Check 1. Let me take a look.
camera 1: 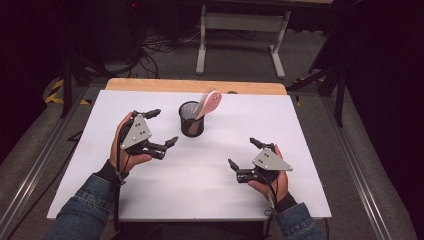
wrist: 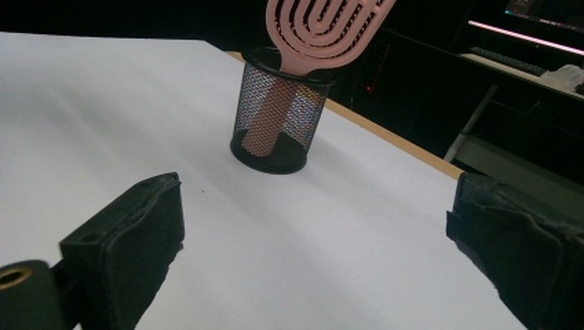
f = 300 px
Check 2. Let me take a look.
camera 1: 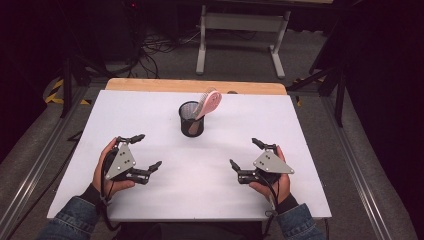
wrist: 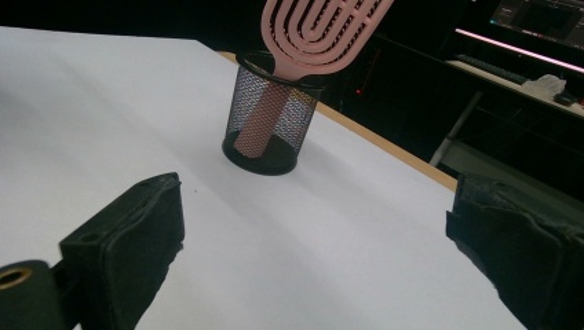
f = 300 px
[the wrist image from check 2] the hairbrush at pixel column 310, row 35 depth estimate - 21.7 centimetres
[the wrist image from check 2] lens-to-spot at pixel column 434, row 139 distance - 162.8 centimetres
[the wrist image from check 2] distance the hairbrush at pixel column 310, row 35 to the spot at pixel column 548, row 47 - 154.4 centimetres
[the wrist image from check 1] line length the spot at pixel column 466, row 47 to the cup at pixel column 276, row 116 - 152.1 centimetres
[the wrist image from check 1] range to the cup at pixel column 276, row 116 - 26.2 centimetres
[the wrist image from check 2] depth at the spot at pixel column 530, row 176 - 141.5 centimetres
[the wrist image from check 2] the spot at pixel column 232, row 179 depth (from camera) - 27.9 centimetres
